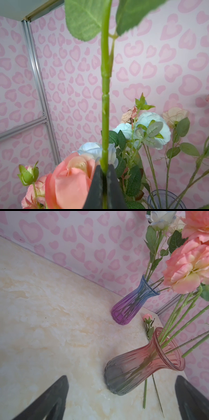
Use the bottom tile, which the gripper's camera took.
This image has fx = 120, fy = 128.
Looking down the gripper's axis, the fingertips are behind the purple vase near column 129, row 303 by 16.3 inches.
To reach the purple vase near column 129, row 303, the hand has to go right.
